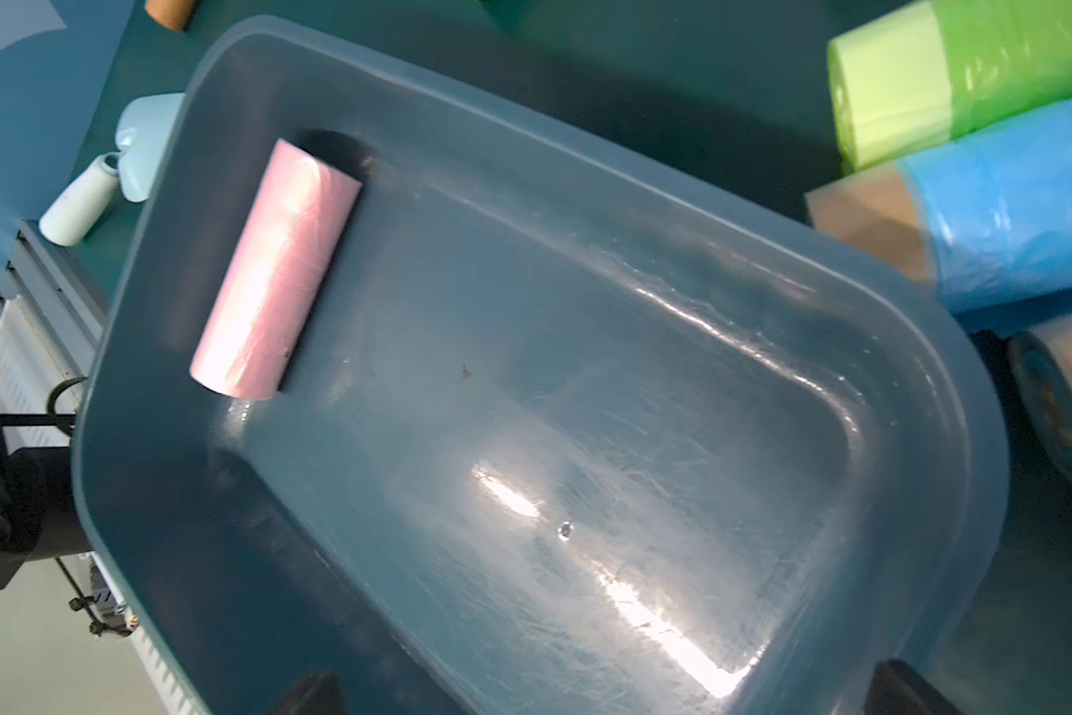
[request] When the wrist drifts left in the image from above the pink roll at (305, 196), is it going away from or toward the green roll at (1044, 28)?
[reply] away from
[request] After spinning the image half a turn, is the pink roll at (305, 196) on the left-hand side?
[reply] no
